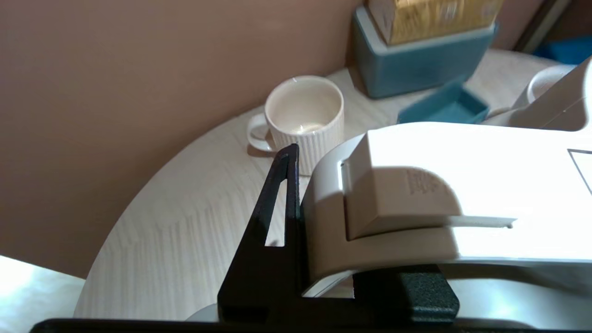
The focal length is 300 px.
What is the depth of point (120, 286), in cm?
38.0
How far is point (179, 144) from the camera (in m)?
0.485
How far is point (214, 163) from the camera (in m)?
0.466
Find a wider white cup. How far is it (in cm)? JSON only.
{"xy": [303, 114], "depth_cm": 41.9}
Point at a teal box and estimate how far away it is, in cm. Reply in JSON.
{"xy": [414, 66], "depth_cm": 41.5}
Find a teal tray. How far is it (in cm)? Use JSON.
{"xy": [451, 105], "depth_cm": 43.4}
